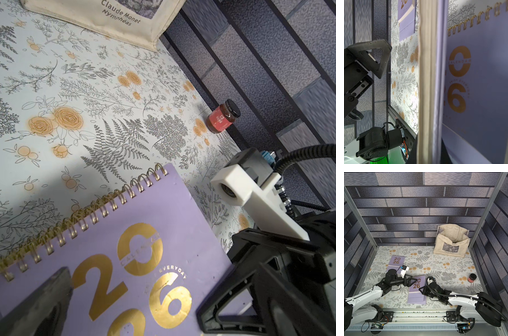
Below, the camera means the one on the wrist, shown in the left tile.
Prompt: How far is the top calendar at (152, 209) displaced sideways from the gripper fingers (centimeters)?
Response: left by 0.8 cm

